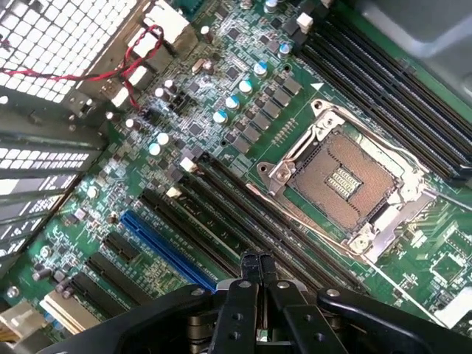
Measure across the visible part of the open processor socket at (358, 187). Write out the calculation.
Actual size ≈ 8.6 cm
Endpoints: (295, 142), (404, 221)
Size in the image = sqrt((404 - 295)^2 + (221 - 142)^2) = 135 px
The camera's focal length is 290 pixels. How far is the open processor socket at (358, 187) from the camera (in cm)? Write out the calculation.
Distance from the camera = focal length * actual size / size in the image = 290 * 8.6 / 135 = 18.5 cm
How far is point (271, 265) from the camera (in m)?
0.141
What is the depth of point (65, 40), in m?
0.140
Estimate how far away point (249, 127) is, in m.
0.193
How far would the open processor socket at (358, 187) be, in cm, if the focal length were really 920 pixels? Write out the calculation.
Distance from the camera = focal length * actual size / size in the image = 920 * 8.6 / 135 = 58.6 cm
